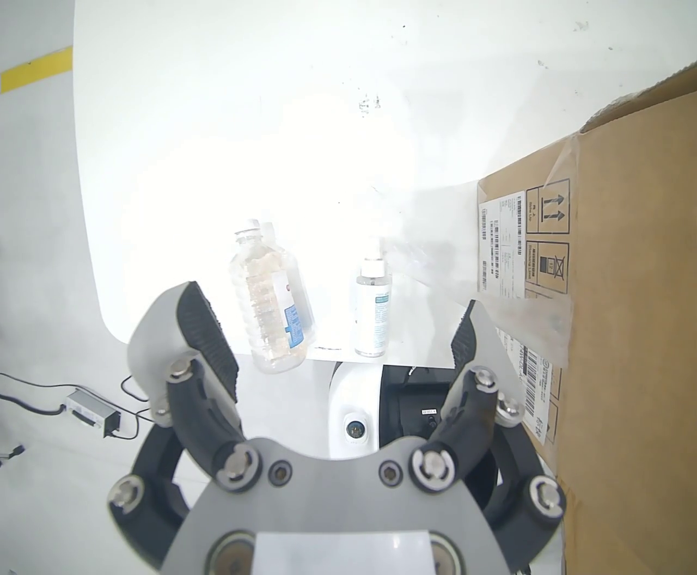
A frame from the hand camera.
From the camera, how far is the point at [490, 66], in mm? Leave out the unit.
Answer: 264
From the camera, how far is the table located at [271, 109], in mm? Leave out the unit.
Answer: 304
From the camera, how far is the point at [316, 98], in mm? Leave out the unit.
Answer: 295
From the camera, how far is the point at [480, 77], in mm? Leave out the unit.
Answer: 268
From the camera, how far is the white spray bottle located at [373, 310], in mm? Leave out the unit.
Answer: 300
